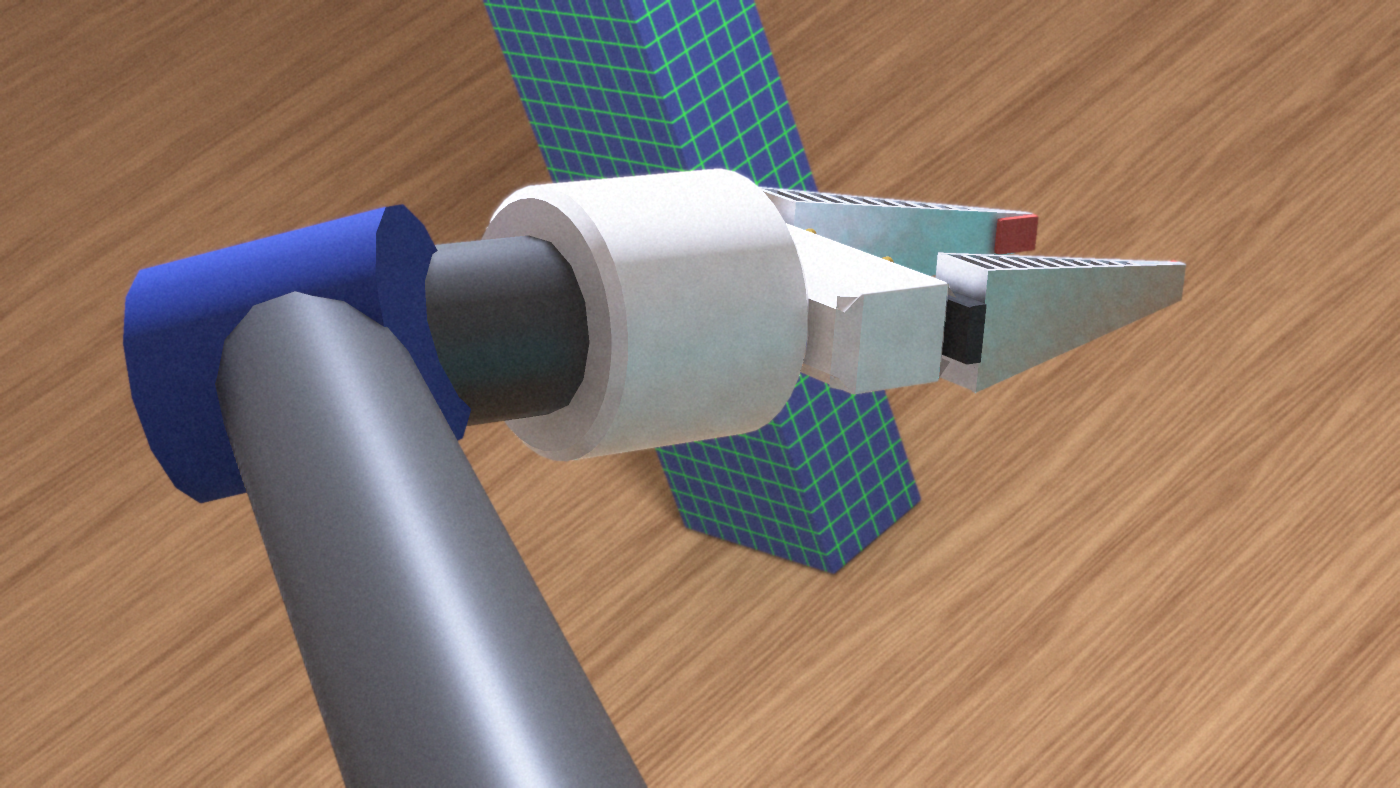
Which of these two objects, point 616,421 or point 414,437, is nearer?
point 414,437

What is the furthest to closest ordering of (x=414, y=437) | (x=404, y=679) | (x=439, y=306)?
1. (x=439, y=306)
2. (x=414, y=437)
3. (x=404, y=679)

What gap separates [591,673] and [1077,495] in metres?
0.412

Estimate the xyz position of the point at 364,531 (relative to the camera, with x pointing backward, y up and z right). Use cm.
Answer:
(-55.3, -2.6, -6.4)

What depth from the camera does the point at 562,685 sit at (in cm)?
49.0

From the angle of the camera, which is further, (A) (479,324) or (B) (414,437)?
(A) (479,324)

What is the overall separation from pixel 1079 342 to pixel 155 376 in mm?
268

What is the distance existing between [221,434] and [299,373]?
2.50 inches

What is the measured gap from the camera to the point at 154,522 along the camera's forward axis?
2.787 metres

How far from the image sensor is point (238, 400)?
0.660m

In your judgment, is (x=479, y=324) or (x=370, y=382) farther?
(x=479, y=324)

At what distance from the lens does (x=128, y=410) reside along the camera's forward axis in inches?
118.91

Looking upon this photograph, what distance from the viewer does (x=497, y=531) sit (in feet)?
1.844

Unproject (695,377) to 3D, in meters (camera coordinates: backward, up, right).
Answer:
(-0.750, 0.004, -0.001)

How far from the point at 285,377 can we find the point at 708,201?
0.527 feet

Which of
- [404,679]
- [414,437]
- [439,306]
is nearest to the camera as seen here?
[404,679]

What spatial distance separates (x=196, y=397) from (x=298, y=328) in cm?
4.3

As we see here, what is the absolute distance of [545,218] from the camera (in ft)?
2.464

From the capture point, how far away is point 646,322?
0.736 meters

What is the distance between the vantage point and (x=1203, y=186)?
2694mm

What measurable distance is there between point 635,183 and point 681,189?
1.2 cm

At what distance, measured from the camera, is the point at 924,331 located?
776 millimetres

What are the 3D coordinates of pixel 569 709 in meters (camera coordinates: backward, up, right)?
(-0.480, -0.052, -0.021)
